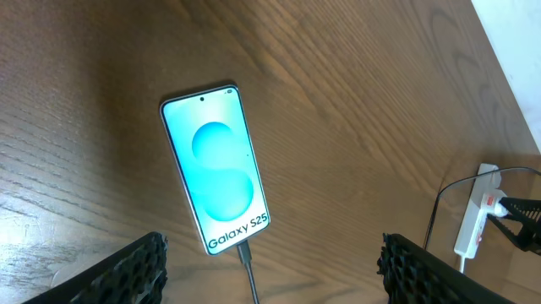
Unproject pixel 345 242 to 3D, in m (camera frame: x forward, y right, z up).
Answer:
(0.368, 0.097, -0.121)

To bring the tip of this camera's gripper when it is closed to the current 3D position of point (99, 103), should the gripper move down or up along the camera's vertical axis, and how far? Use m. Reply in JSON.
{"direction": "up", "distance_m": 0.069}

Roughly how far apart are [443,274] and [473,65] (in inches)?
23.74

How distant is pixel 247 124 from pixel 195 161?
2.44 inches

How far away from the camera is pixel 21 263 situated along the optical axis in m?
0.18

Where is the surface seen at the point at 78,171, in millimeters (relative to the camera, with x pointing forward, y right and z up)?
(191, -137, -13)

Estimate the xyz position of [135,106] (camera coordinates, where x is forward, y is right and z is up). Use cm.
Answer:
(20.6, -10.3, 3.5)

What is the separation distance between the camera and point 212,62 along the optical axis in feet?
0.77

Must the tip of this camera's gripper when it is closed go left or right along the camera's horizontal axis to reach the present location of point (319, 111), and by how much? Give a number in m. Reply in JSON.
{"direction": "right", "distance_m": 0.053}

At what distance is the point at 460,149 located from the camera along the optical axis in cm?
53.2

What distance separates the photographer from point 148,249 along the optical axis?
0.09 m

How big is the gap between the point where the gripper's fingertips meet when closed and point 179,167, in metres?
0.15

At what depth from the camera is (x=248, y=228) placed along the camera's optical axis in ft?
0.88

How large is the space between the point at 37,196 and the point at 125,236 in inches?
2.53

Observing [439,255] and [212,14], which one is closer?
[212,14]

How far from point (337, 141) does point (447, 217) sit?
0.36 m

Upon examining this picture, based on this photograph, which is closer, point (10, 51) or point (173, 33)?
point (10, 51)

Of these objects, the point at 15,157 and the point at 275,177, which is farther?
the point at 275,177

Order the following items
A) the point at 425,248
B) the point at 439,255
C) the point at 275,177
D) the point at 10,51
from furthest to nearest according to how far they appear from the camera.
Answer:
the point at 439,255 > the point at 425,248 > the point at 275,177 > the point at 10,51

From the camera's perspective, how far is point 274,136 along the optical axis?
0.922ft

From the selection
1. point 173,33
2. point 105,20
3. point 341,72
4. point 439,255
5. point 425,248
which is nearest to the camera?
point 105,20

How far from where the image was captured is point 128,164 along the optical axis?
0.684ft

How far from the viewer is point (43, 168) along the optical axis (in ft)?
0.59

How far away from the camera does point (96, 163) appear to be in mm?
197

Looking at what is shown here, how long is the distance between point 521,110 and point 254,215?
0.82 meters

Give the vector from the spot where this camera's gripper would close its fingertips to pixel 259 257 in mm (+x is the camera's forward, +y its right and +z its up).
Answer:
(195, -13, -78)

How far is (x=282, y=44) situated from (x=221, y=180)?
0.480 ft
